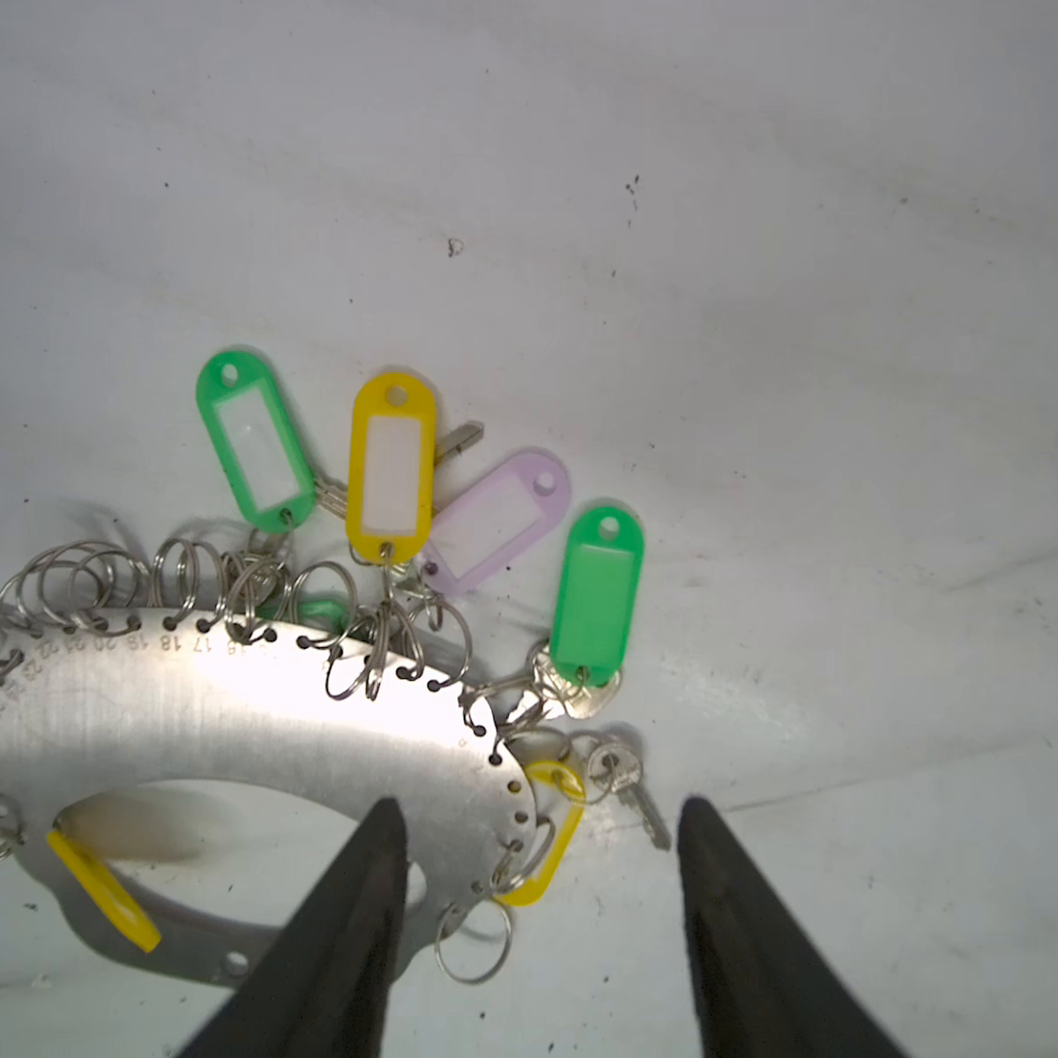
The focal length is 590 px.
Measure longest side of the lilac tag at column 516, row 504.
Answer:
50mm
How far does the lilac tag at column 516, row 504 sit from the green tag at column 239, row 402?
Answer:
82mm
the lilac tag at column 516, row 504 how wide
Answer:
23mm
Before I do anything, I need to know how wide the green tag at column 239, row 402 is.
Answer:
23mm
